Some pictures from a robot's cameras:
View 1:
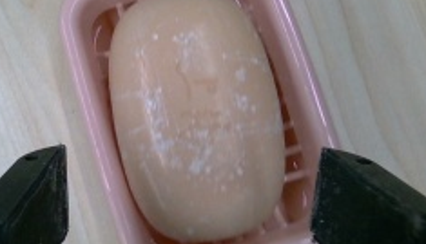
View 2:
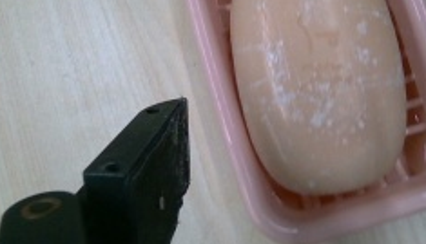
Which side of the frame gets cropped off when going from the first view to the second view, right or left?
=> right
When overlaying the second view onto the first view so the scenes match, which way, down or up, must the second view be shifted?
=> down
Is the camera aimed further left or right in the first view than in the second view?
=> right
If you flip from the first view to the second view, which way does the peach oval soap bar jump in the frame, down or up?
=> up
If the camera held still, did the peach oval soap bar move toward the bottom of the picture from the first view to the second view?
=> no
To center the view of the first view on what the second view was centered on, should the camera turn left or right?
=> left
